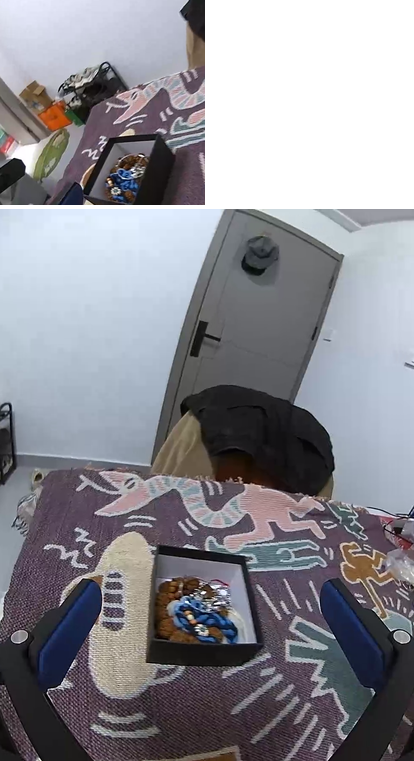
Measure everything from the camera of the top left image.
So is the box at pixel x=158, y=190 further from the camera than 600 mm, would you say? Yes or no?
No.
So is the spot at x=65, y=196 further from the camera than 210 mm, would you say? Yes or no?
No.
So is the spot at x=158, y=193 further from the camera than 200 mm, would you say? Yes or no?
Yes.
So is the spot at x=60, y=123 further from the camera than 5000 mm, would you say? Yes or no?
No.
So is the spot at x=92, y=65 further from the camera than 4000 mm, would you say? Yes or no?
No.
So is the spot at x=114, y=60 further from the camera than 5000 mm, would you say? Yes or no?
No.
